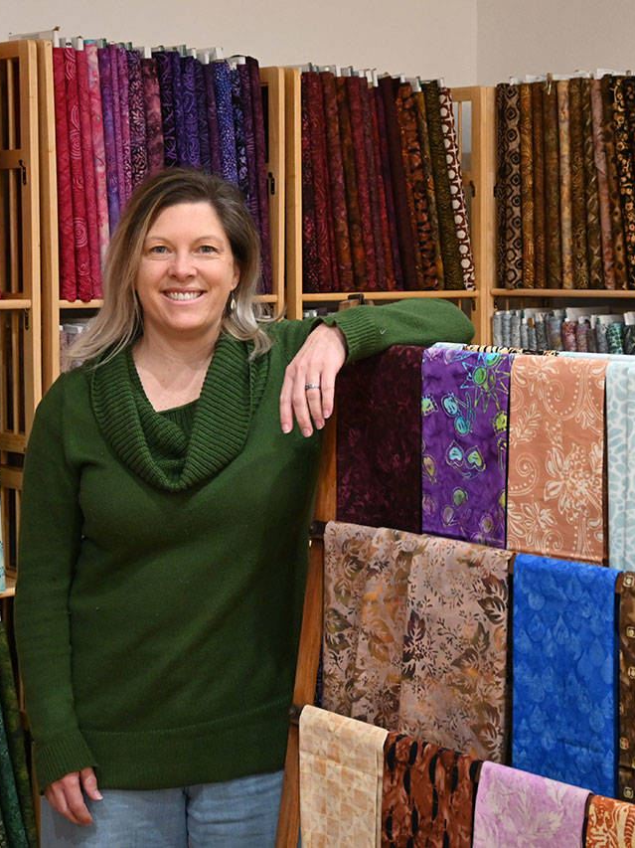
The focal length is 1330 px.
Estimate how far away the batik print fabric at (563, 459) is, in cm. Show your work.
Endpoints: (559, 355), (557, 558)
Actual span ≈ 21.8 cm
Span in pixels = sqrt((559 - 557)^2 + (558 - 355)^2) = 203 px
Distance from the camera = focal length * actual span / span in pixels = 1330 * 21.8 / 203 = 142.8 cm
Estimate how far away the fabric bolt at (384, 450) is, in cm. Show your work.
Endpoints: (390, 348), (388, 528)
Actual span ≈ 21.9 cm
Span in pixels = sqrt((390 - 388)^2 + (528 - 348)^2) = 180 px
Distance from the camera = focal length * actual span / span in pixels = 1330 * 21.9 / 180 = 161.8 cm
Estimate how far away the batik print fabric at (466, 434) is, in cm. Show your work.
Endpoints: (468, 350), (460, 540)
Actual span ≈ 21.7 cm
Span in pixels = sqrt((468 - 460)^2 + (540 - 350)^2) = 190 px
Distance from the camera = focal length * actual span / span in pixels = 1330 * 21.7 / 190 = 151.9 cm
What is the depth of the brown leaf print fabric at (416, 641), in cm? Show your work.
Endpoints: (417, 535), (417, 739)
Actual span ≈ 23.5 cm
Span in pixels = 739 - 535 = 204 px
Distance from the camera = focal length * actual span / span in pixels = 1330 * 23.5 / 204 = 153.2 cm
